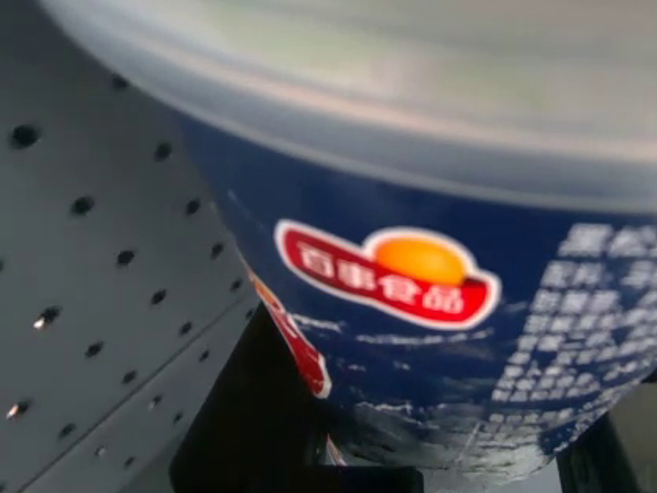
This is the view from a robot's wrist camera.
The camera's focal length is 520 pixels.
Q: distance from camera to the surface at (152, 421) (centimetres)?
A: 21.5 centimetres
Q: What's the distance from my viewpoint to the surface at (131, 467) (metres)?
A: 0.223 metres
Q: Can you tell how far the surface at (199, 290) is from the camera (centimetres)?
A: 18.8 centimetres
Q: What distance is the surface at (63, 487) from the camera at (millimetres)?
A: 197 millimetres
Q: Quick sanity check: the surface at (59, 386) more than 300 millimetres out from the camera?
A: no
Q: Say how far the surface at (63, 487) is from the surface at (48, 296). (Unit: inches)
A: 3.7 inches
